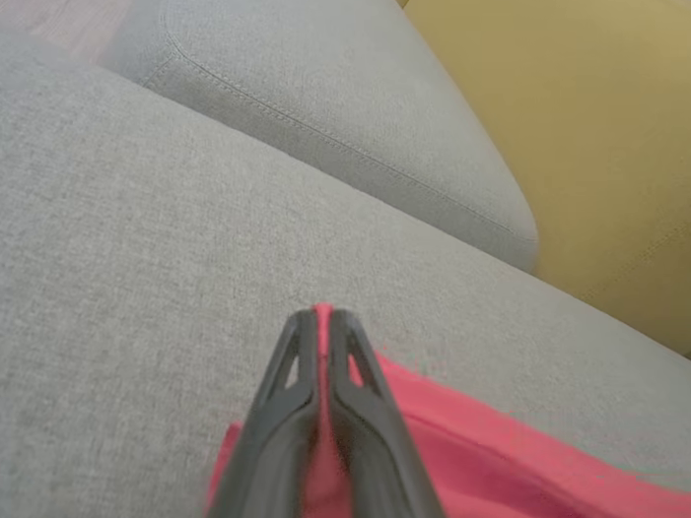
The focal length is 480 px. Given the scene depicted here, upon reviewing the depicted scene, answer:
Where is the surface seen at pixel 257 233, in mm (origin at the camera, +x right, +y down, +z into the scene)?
(-42, -12, 227)

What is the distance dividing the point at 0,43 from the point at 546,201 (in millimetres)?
694

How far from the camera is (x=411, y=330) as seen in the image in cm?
23.8

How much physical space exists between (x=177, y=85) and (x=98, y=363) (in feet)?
1.141

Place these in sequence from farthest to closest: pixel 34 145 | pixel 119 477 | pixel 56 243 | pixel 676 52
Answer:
pixel 676 52 > pixel 34 145 > pixel 56 243 > pixel 119 477

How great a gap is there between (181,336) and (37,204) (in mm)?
72

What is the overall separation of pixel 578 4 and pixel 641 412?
775 mm

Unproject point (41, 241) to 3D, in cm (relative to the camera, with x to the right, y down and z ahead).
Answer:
(-10.3, -0.6, 15.7)

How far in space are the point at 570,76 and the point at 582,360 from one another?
24.56 inches

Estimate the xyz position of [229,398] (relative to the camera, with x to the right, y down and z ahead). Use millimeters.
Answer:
(-38, 46, 154)

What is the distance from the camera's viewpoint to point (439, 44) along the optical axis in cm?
117.0

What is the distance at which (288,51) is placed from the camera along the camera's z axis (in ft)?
1.634

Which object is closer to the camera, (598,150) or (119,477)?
(119,477)

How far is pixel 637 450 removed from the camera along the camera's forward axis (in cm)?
28.1

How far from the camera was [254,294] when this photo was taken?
19.4 cm

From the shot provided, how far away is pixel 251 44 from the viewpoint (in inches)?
18.52

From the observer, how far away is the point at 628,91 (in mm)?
700

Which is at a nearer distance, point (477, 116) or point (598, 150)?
point (598, 150)

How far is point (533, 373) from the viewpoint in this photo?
27.6 cm

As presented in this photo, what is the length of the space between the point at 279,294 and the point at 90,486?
10.4 cm

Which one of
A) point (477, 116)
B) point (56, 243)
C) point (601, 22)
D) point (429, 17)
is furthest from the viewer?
point (429, 17)

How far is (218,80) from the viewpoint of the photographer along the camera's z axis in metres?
0.432

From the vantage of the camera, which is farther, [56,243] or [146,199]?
[146,199]
